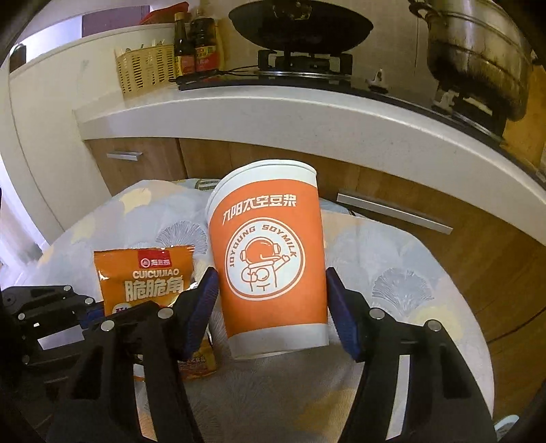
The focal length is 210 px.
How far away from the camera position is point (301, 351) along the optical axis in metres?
0.116

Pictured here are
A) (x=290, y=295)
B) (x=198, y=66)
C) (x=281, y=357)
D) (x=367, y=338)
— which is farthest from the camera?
(x=198, y=66)

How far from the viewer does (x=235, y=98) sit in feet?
0.578

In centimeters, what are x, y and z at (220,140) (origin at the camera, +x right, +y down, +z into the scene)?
(-6.1, -9.6, 23.1)

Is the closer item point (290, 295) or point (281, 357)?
point (290, 295)

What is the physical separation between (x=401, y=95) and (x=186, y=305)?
1.054 feet

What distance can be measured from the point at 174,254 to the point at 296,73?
14.44 inches

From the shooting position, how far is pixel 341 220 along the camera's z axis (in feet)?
0.614

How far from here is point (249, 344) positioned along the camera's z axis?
8.8cm

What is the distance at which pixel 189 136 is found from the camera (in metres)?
0.231

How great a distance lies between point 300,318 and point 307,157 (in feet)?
0.515

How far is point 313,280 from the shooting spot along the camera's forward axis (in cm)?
10.0

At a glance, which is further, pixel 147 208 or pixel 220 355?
pixel 147 208

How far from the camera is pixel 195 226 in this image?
187 millimetres

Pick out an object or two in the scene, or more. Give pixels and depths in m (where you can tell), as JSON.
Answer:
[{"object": "black wok", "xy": [300, 24]}, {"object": "steel pot", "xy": [478, 55]}, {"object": "yellow basket", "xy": [147, 68], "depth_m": 0.386}]

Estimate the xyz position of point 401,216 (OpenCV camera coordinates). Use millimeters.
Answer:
(135, -6, 191)

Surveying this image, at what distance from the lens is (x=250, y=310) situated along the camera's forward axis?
0.305ft

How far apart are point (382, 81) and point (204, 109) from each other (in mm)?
227
